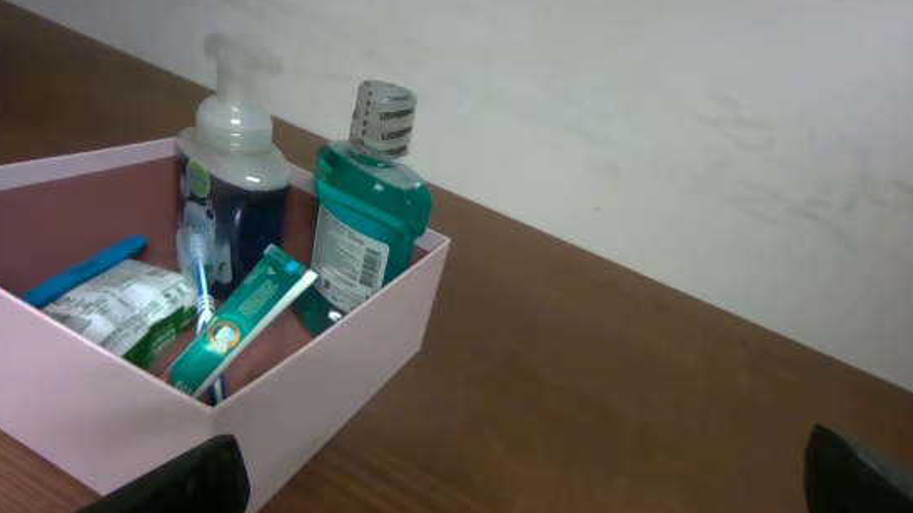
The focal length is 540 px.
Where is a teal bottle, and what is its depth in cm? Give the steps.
Location: (374, 199)
Endpoints: (319, 204), (428, 220)
Apparent size = sqrt((428 - 319)^2 + (220 - 204)^2) = 110 px
Real size: about 6.6 cm
Depth = focal length * real size / apparent size = 540 * 6.6 / 110 = 32.4 cm
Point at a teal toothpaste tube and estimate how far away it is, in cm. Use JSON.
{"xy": [279, 278], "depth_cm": 32.5}
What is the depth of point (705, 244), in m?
0.599
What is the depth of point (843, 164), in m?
0.528
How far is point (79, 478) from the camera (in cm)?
24.3
